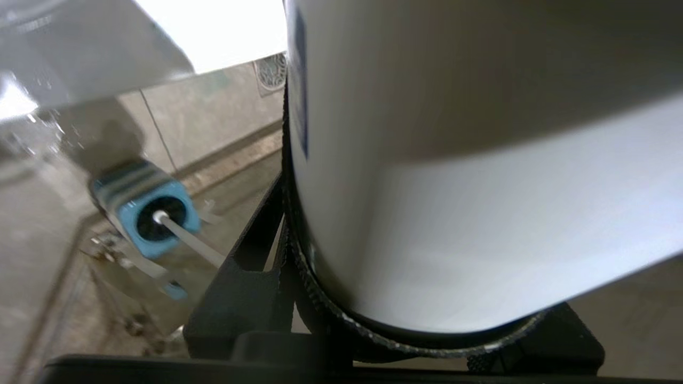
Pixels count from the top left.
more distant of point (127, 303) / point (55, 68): Point (127, 303)
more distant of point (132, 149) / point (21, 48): Point (132, 149)
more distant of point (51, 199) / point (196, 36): Point (51, 199)
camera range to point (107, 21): 22.8 cm
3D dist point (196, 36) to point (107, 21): 5.9 cm
